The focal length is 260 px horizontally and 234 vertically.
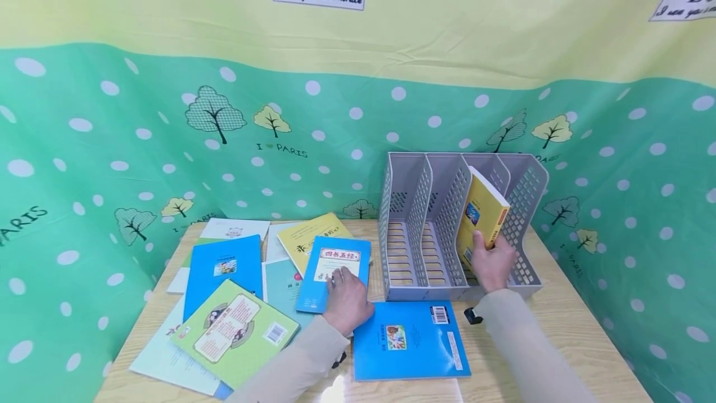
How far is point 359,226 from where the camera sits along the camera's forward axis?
0.750 meters

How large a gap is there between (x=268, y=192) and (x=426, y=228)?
1.462 ft

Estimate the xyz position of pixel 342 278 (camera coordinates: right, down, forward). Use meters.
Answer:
(-0.043, 0.181, 0.557)

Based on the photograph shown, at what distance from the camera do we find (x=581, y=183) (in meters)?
0.688

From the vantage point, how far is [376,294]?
2.003 feet

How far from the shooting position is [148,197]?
61.6 centimetres

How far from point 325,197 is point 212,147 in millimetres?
284

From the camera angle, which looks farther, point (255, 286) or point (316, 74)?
point (255, 286)

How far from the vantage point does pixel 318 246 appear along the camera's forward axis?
654 mm

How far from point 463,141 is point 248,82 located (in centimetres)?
44.2

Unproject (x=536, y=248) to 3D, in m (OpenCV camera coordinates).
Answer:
(0.472, 0.139, 0.704)

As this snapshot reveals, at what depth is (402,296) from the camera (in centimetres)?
56.9

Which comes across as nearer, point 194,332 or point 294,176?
point 194,332

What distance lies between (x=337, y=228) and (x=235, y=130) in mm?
357

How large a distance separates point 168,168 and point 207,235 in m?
0.207

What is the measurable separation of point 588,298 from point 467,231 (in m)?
0.403

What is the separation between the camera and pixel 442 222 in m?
0.688

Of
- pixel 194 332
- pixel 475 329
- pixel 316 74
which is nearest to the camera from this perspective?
pixel 316 74

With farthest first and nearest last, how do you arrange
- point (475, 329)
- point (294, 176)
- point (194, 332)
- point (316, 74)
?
point (294, 176) > point (475, 329) > point (194, 332) > point (316, 74)

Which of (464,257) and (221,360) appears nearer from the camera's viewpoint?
(221,360)

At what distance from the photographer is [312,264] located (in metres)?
0.616

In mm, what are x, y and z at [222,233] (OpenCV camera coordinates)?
(-378, 94, 702)

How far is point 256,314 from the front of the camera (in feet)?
1.713
